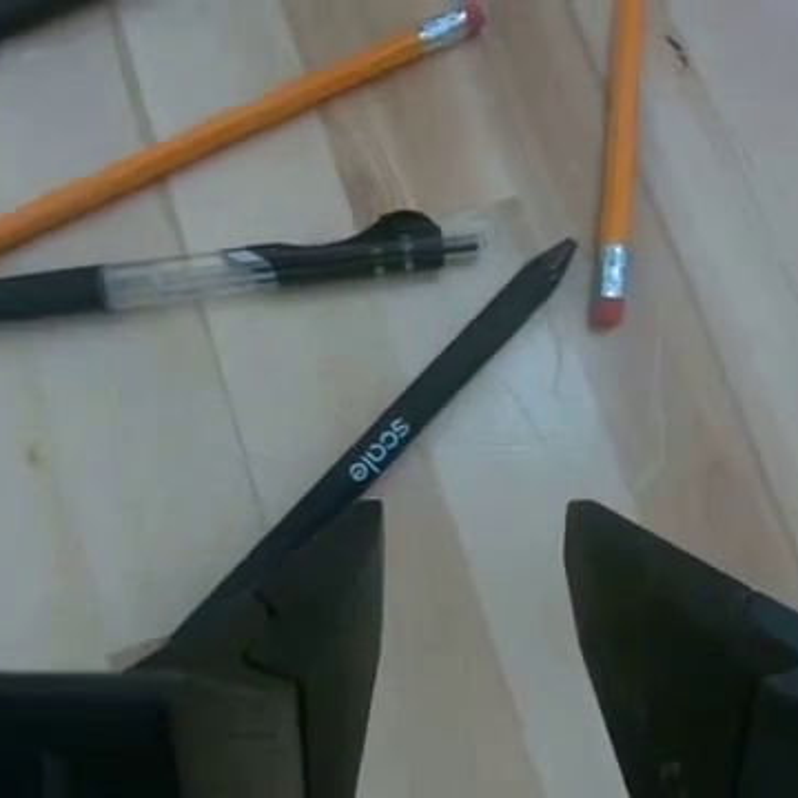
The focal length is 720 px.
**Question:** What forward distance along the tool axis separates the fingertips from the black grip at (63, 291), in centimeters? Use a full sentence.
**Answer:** The approach depth from the fingertips to the black grip at (63, 291) is about 7.5 centimeters.

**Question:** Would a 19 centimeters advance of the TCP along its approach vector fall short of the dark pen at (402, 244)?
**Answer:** Nope.

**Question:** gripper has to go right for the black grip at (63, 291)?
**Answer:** Nope.

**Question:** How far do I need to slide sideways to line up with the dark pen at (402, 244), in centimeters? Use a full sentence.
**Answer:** With respect to the gripper tips, the lateral displacement of the dark pen at (402, 244) is 1.2 centimeters to the left.

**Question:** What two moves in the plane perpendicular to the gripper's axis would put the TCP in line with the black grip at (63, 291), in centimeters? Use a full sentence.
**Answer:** In the end effector's frame, pointing the fingers straight at the black grip at (63, 291) calls for a shift of 9.4 centimeters to the left and 2.1 centimeters up.

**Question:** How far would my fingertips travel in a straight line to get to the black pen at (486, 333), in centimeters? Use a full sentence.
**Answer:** From the end effector fingertips to the black pen at (486, 333) it is 7.6 centimeters.

